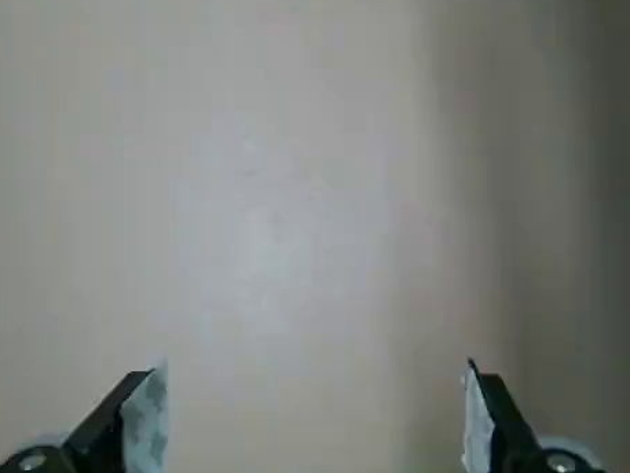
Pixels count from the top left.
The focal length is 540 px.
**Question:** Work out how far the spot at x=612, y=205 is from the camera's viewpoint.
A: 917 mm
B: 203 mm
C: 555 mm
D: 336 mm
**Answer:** C

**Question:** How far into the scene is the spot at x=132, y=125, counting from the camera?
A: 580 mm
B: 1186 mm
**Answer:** A

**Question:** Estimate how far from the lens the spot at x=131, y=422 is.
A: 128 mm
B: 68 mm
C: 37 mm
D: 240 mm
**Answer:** A

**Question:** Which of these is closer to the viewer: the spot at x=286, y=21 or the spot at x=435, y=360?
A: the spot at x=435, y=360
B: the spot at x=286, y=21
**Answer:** B

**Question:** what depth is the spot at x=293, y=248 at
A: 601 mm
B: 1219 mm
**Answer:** A

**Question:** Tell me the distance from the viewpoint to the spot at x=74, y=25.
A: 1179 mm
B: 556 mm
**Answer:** B

